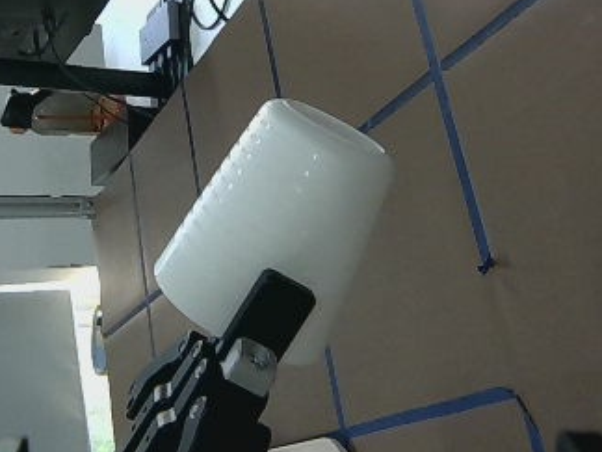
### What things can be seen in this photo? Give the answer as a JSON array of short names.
["white cup-like container", "black robot gripper", "brown surface", "blue tape lines", "spray bottle", "dark cables"]

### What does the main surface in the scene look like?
A brown surface marked with blue tape

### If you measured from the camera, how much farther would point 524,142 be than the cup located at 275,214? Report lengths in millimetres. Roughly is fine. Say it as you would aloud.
Two hundred seventy-seven millimetres

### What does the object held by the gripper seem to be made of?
Smooth, glossy plastic or ceramic

